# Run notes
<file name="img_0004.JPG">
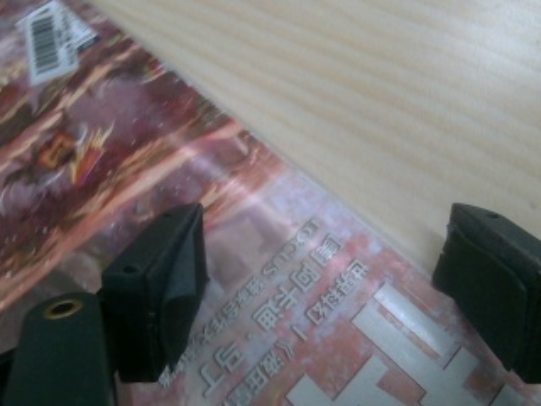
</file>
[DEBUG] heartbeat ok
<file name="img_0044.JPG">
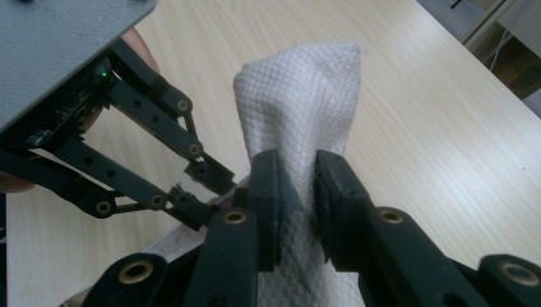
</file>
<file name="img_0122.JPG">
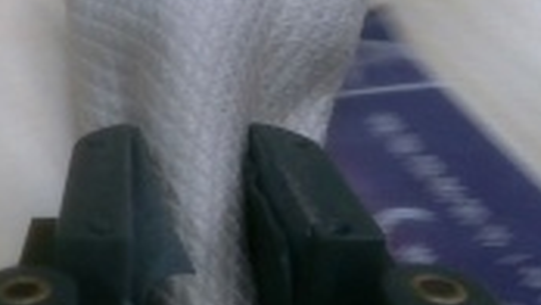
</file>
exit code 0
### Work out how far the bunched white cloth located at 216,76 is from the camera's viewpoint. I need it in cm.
9.8 cm or so.

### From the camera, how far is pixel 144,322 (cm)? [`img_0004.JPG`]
Around 6.5 cm.

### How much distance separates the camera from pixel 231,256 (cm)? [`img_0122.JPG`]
About 9.0 cm.

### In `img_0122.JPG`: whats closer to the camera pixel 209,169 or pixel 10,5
Pixel 209,169 is closer to the camera.

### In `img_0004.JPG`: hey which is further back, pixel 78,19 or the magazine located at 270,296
Pixel 78,19, I'd say.

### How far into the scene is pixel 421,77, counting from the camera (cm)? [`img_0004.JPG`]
Estimated at 13.0 cm.

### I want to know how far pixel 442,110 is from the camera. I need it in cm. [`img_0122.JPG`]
I'd estimate 14.0 cm.

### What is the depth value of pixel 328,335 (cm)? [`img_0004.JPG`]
The camera is 9.7 cm from pixel 328,335.

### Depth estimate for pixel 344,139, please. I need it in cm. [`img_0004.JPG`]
About 12.4 cm.

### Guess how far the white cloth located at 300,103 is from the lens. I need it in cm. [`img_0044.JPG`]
I'd estimate 9.6 cm.

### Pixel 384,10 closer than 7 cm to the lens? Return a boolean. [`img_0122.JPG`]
false

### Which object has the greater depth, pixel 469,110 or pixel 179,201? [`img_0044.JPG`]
Pixel 469,110 is deeper.

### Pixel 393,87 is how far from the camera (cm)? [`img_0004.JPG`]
About 13.1 cm from the camera.

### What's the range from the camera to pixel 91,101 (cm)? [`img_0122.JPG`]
That's 10.3 cm.

